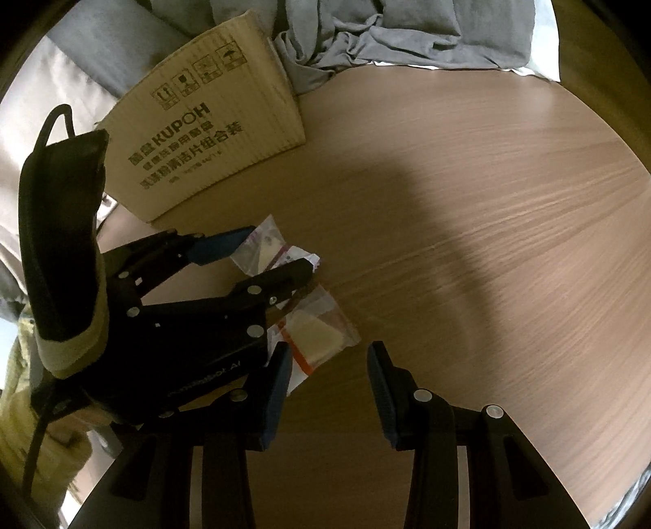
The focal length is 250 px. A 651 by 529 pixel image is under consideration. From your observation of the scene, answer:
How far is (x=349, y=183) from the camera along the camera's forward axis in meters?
0.188

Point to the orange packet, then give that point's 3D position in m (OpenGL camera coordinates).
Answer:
(315, 332), at (-0.008, -0.030, -0.140)

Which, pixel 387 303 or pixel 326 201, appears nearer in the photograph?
pixel 387 303

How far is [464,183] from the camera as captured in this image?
0.525 feet

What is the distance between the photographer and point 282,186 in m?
0.208

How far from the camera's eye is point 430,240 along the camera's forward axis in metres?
0.151

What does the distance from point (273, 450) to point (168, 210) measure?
28.5 cm

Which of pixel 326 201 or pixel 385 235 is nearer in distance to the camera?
pixel 385 235

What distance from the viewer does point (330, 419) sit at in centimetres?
12.6

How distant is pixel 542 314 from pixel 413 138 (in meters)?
0.177

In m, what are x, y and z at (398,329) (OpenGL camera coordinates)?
(0.039, -0.028, -0.136)

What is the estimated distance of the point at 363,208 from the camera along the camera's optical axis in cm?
17.5

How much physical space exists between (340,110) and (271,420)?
29.1 cm

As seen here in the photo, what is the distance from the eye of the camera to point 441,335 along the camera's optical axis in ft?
0.418

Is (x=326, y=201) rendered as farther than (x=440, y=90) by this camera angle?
No

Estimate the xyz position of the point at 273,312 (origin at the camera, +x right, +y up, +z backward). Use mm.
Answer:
(-36, -22, -160)

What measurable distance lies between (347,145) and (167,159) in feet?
0.583

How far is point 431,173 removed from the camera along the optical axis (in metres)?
0.171
